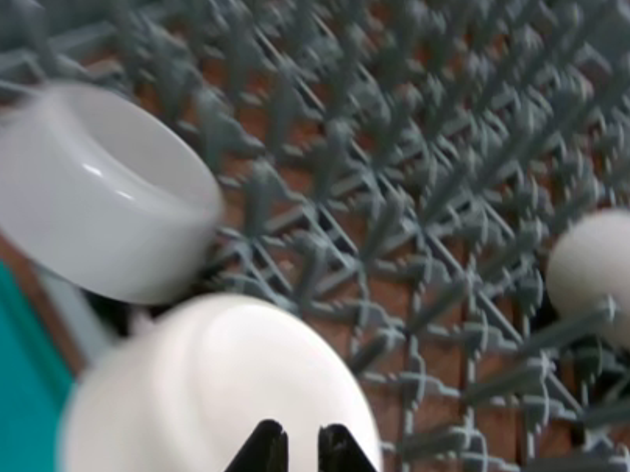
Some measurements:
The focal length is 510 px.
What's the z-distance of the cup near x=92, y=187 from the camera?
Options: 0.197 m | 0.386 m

0.197 m

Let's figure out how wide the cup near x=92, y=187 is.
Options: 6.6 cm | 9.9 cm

9.9 cm

